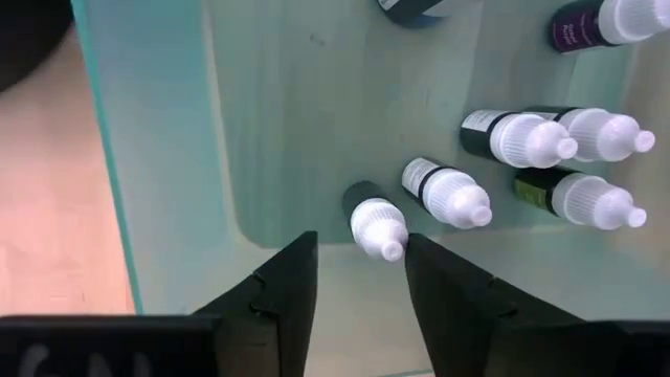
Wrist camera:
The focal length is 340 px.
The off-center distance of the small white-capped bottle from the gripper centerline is 0.003m to the right.
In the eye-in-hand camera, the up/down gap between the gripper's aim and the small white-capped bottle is 0.010m up.
